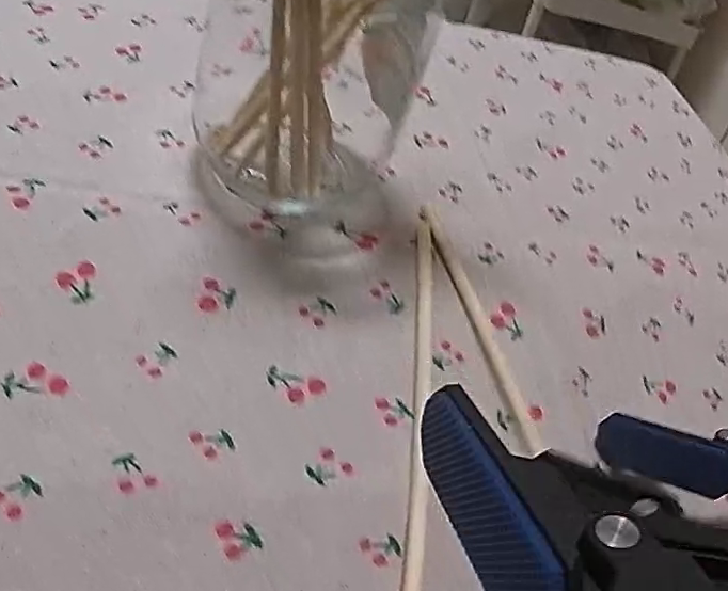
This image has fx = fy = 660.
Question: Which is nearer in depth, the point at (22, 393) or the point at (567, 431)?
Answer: point at (22, 393)

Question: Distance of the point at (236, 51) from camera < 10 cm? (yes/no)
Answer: no

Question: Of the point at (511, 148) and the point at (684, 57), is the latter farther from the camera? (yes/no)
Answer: yes

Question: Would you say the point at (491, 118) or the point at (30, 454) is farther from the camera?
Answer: point at (491, 118)

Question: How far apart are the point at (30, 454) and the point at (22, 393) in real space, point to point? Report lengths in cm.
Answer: 2.1

